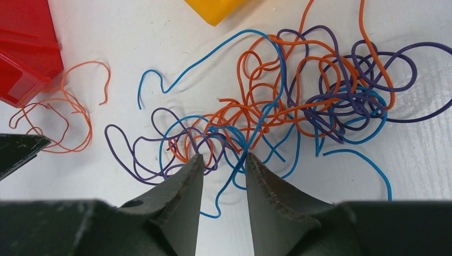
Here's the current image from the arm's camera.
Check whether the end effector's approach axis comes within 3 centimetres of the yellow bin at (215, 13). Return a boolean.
False

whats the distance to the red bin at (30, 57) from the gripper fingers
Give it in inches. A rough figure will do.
12 inches

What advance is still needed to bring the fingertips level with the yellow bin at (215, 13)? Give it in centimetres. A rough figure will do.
8 centimetres

